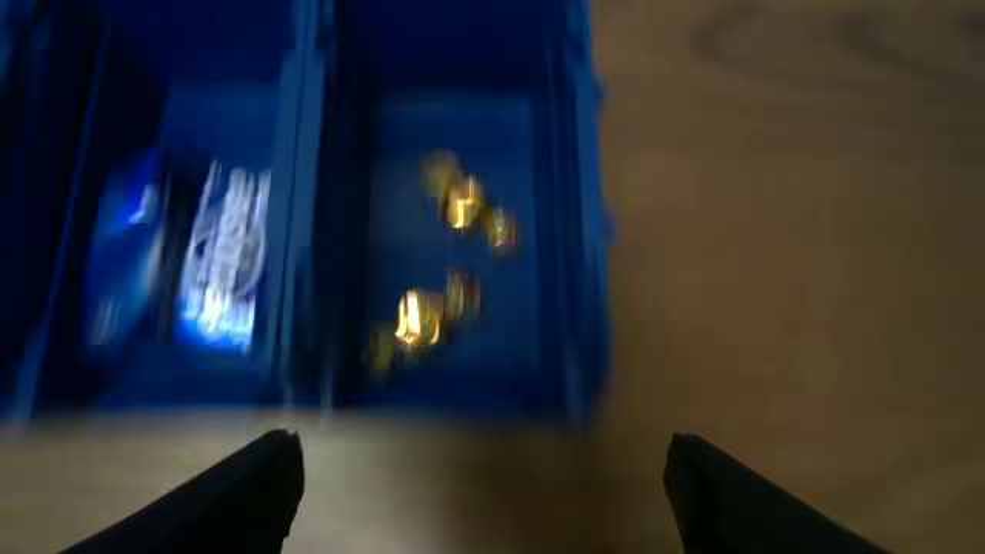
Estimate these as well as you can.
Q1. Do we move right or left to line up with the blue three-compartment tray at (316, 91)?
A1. left

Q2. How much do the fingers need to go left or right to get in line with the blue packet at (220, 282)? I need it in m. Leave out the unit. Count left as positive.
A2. 0.106

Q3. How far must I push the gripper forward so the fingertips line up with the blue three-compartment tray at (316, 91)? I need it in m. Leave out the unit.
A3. 0.098

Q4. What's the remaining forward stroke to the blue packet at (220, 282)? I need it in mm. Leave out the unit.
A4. 96

